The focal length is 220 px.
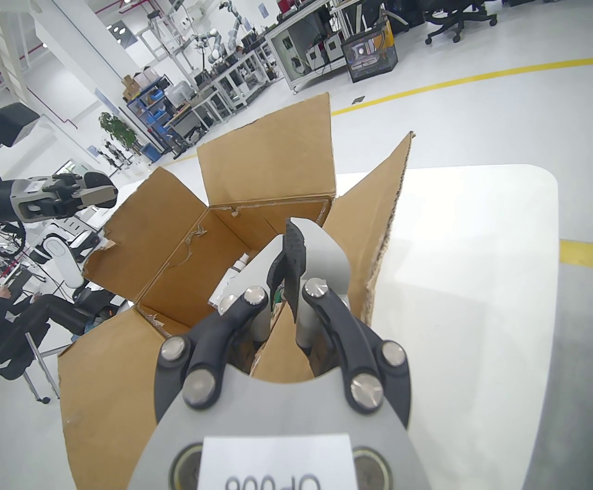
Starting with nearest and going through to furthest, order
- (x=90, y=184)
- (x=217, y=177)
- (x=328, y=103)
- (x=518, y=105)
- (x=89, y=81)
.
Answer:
(x=328, y=103) < (x=90, y=184) < (x=217, y=177) < (x=518, y=105) < (x=89, y=81)

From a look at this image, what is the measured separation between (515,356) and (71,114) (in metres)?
7.68

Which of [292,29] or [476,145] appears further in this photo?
[292,29]

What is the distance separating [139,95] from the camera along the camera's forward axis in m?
4.52

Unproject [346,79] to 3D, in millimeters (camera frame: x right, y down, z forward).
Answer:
(708, -2002, 2677)

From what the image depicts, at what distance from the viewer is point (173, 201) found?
413 mm

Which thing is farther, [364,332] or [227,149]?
[227,149]

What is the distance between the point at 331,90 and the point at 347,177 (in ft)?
9.14

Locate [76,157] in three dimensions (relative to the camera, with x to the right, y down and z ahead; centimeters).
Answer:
(-507.4, -196.7, 502.4)

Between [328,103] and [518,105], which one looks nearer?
[328,103]

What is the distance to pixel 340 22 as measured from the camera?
2.37 m

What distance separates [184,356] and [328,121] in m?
0.27

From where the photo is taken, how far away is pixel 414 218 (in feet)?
1.25

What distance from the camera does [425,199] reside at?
0.39m

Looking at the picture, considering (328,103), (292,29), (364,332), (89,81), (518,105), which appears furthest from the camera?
(89,81)

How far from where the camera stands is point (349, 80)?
260.9 cm

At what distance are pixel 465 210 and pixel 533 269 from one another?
0.12m

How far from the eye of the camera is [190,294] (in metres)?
0.45

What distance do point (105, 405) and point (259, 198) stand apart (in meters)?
0.31

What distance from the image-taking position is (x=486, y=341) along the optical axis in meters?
0.24

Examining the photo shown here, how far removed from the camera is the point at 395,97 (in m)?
1.87

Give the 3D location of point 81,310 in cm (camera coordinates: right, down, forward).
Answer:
(-161.5, 53.9, 165.6)

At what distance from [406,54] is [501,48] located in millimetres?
1009
